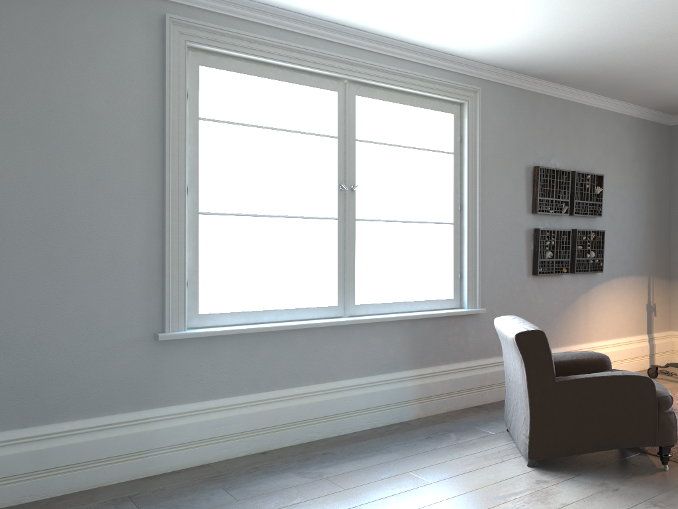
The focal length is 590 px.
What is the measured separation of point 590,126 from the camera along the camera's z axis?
224 inches

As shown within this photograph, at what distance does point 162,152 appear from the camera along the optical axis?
330 centimetres

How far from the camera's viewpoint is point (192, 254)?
3.44 meters

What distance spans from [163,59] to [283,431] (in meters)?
2.33

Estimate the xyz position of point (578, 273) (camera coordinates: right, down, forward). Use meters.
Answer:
(2.23, 0.21, 5.48)

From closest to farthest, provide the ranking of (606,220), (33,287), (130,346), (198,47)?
(33,287) < (130,346) < (198,47) < (606,220)

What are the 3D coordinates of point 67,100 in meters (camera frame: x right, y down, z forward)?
(-1.40, -0.77, 3.02)

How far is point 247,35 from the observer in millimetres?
3564

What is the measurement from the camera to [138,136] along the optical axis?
323cm

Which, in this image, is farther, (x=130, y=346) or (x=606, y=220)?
(x=606, y=220)

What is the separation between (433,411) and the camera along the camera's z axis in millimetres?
4433

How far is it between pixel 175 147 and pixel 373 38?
1657 mm

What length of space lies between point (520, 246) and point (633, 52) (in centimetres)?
173

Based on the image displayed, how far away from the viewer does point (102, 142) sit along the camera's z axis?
3.12 m

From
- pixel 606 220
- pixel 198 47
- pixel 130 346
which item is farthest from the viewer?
pixel 606 220

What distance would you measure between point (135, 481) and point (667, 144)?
6.33m

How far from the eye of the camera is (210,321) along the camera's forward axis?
11.5 feet

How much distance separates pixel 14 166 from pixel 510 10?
2.98 metres

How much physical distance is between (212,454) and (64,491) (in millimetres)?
797

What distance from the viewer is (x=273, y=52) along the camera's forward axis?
3.69m

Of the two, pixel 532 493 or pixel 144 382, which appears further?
pixel 144 382

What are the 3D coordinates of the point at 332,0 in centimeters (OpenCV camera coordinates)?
(-4, -150, 353)

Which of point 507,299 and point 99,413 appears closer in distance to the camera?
point 99,413
